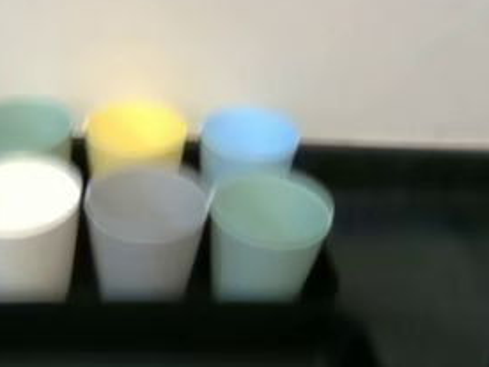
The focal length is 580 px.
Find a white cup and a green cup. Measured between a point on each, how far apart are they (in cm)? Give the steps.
White cup: pixel (18, 194), depth: about 36.4 cm
Green cup: pixel (270, 210), depth: about 37.8 cm
Difference across the image: about 16.2 cm
Depth difference = 37.8 - 36.4 = 1.4 cm
Straight-line distance = sqrt(difference across the image^2 + depth difference^2) = sqrt(16.2^2 + 1.4^2) = 16.3 cm
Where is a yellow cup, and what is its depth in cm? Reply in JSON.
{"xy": [135, 130], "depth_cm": 44.2}
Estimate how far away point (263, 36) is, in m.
0.45
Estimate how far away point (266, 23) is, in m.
0.44
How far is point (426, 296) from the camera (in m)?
0.42
